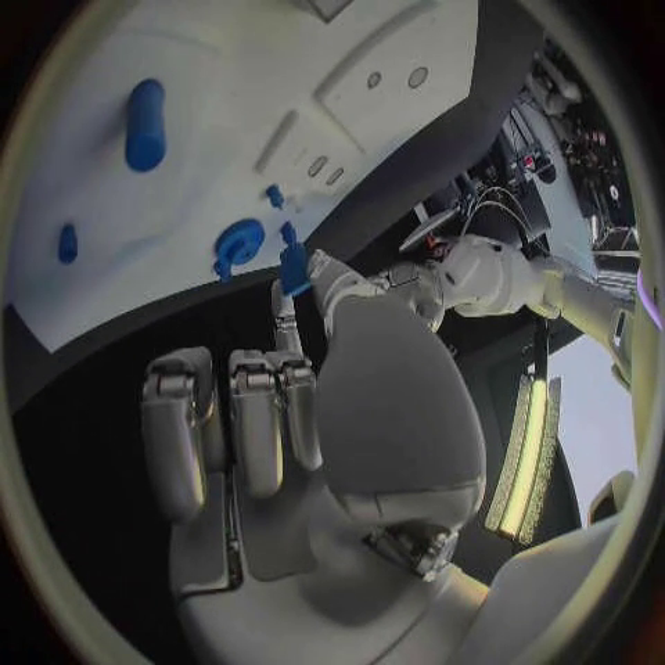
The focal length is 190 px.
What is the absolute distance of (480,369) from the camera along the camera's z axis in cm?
203.4

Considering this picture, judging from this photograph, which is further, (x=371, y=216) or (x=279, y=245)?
(x=371, y=216)

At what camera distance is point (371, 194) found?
1.010ft

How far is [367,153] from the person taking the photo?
18.2cm

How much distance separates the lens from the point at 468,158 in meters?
0.324

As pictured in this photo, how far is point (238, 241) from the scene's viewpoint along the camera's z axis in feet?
0.618

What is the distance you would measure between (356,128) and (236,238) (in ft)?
0.509

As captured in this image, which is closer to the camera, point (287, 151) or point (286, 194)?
point (287, 151)

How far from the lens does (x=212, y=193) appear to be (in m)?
0.119

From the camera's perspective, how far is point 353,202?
11.96 inches

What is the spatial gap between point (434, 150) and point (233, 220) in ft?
1.108

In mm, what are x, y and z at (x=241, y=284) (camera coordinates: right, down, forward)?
(-168, -72, 334)

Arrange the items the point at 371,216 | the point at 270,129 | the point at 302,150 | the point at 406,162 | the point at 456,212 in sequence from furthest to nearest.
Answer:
the point at 456,212, the point at 371,216, the point at 406,162, the point at 302,150, the point at 270,129

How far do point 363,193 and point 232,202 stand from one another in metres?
0.228

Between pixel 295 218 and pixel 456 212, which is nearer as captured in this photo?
pixel 295 218

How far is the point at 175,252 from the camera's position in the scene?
0.460 feet

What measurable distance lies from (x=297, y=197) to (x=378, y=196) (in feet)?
0.678

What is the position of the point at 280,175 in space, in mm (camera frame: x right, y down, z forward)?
(-44, -116, 146)

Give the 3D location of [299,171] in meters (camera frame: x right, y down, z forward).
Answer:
(-0.028, -0.125, 0.155)

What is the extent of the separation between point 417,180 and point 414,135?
18.7cm

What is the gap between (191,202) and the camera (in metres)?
0.110

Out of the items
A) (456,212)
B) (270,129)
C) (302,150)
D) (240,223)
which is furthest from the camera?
(456,212)

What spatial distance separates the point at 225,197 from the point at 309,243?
242 millimetres
